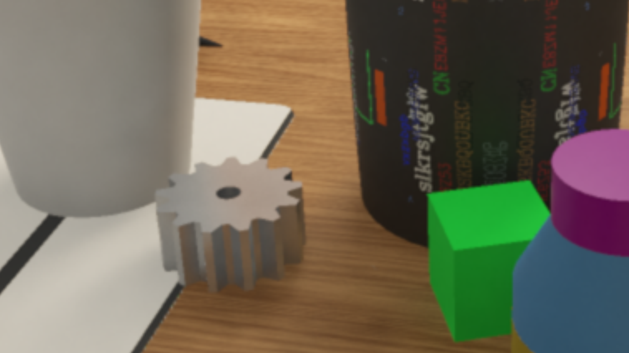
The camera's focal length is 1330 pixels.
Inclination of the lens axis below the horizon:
30 deg
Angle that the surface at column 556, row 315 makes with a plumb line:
27 deg
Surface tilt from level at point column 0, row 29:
81 deg
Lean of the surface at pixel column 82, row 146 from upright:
9 deg
